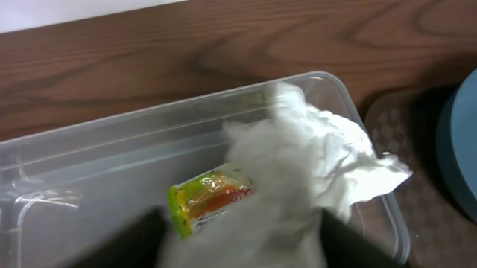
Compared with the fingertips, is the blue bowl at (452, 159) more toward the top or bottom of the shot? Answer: top
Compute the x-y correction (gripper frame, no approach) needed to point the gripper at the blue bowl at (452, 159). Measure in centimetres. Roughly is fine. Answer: 19 centimeters to the right, then 4 centimeters down
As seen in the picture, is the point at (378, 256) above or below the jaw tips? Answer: below
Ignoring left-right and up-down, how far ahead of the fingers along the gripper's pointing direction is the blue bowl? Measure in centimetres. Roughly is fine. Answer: approximately 11 centimeters
